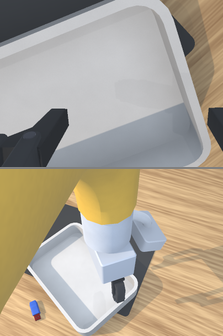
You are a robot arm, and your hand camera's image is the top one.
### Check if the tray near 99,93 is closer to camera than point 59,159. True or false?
True

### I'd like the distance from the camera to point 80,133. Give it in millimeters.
The depth is 215 millimeters.

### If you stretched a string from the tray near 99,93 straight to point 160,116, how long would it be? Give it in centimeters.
About 6.4 centimeters, straight-line.

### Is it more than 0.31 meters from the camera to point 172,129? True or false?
False

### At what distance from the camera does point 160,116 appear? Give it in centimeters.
About 20.7 centimeters.

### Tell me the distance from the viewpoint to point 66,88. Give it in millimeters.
193 millimeters from the camera.

